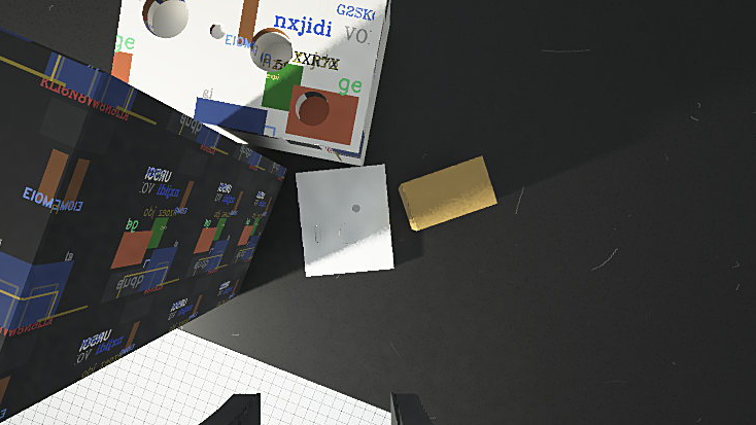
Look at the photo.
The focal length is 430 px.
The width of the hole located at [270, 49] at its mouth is 0.03 metres.
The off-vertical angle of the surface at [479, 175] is 90°.
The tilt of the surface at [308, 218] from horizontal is 0°.
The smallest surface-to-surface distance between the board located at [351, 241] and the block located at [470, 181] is 0.01 metres.
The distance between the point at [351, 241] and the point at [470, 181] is 0.12 metres.
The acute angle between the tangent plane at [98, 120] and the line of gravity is 0°.
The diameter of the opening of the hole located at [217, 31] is 0.01 metres.
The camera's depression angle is 89°.
